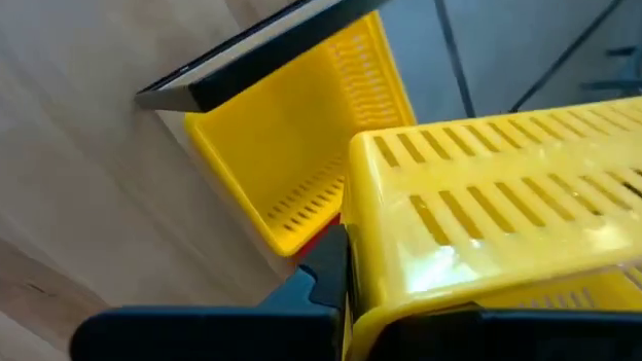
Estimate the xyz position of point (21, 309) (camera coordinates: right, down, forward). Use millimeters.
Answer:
(-216, 93, 238)

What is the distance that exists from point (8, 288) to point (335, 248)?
274 mm

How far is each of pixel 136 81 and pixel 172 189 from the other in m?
0.090

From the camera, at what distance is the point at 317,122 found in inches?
11.63

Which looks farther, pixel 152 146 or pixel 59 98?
pixel 152 146

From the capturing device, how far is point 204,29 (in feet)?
0.905

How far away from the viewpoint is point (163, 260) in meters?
0.287

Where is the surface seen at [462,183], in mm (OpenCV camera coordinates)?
(36, 1, 84)

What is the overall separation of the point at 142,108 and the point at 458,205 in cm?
25.7

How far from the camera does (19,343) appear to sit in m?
0.240

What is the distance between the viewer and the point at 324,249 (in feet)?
0.276

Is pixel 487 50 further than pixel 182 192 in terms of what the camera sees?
Yes

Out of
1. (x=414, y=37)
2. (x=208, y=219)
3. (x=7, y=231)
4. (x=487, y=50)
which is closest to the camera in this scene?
(x=7, y=231)

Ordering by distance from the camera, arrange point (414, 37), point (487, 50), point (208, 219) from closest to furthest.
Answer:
point (208, 219), point (414, 37), point (487, 50)

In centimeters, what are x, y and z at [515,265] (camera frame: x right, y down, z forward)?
(3.8, 1.7, 6.5)

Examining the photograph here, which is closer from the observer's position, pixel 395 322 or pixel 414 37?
pixel 395 322

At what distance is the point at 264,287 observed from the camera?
34.9 centimetres

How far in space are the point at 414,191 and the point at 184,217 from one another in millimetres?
255

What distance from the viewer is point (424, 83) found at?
1527 mm

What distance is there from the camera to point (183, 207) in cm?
29.0

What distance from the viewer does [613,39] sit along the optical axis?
2.438 meters

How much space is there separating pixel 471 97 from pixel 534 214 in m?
1.816

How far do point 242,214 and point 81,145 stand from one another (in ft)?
0.416
